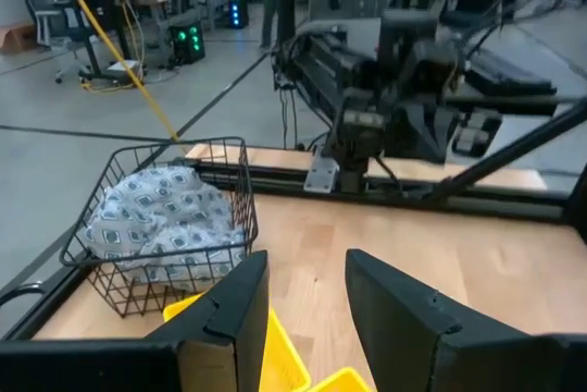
> The basket seen at (285, 376) is fixed in place; which horizontal direction should the cloth seen at (164, 213) be shifted to reach it?
Right
> Would 40 centimetres of travel straight ahead put the fingertips further forward than the basket seen at (285, 376)? True or false?
True
> Would the gripper's fingertips stop short of the cloth seen at (164, 213) on a forward move of 75 centimetres? True or false?
False
> To get the cloth seen at (164, 213) onto the basket seen at (285, 376), is the required image direction down or up?
Down
